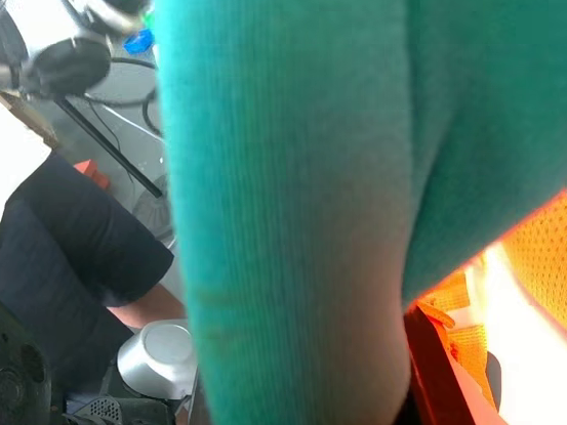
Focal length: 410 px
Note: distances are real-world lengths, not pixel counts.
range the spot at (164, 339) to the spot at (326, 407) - 41.0 cm
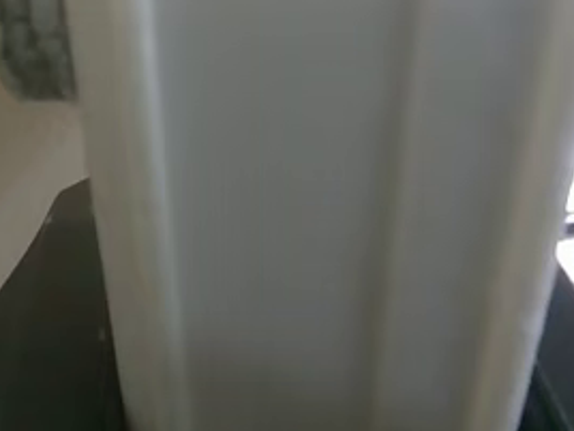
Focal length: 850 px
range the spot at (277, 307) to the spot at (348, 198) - 0.9 cm
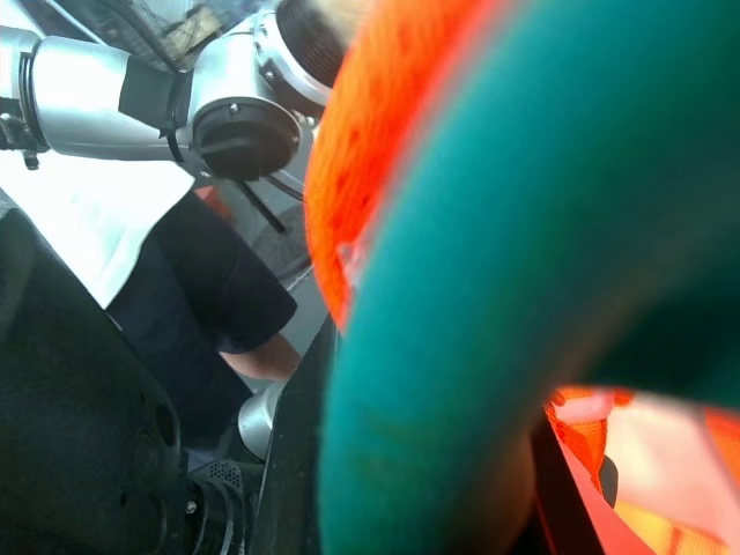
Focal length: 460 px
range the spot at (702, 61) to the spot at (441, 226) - 3.1 cm
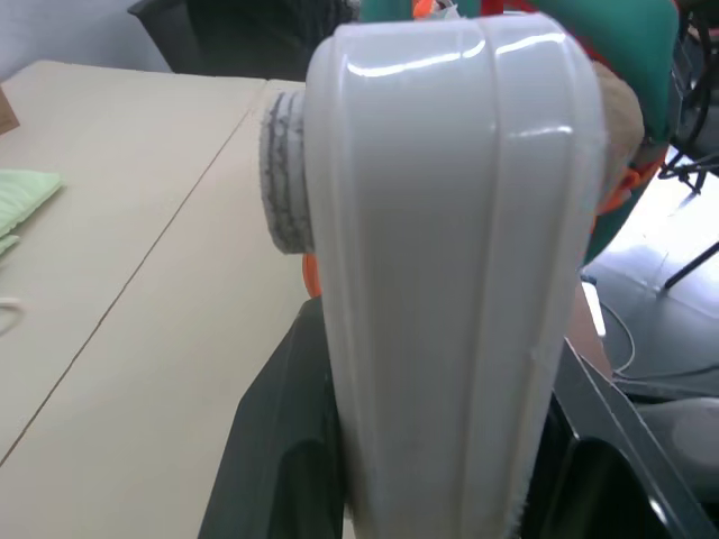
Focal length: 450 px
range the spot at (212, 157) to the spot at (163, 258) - 16.8 cm
